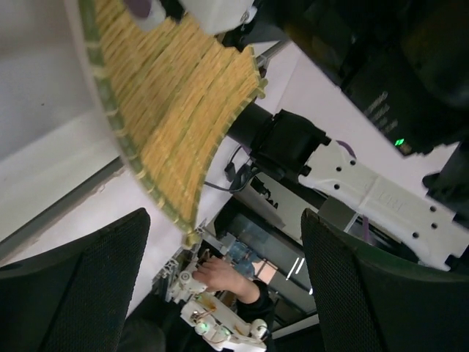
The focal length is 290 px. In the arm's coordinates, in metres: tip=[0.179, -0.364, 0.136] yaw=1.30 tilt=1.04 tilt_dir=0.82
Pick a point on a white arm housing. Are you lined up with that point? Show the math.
White arm housing: at (418, 220)
Going straight down, the gripper lands at: (54, 97)
Gap right in the picture: about 0.136 m
Gap up in the picture: about -0.179 m
Picture right, in the arm's axes = (cos(yaw), sin(yaw)) = (cos(1.30), sin(1.30)) = (0.267, 0.964)
Picture up, in the arm's axes = (-sin(yaw), cos(yaw)) = (-0.964, 0.267)
Move = gap right * picture right + gap up * picture up = 0.136 * (0.267, 0.964) + (-0.179) * (-0.964, 0.267) = (0.209, 0.083) m
Target = tip + move = (0.179, -0.364) + (0.209, 0.083) = (0.388, -0.281) m
Distance to move = sqrt(0.209^2 + 0.083^2) = 0.225 m
Lined up (within 0.02 m)? 0.225 >= 0.02, so no
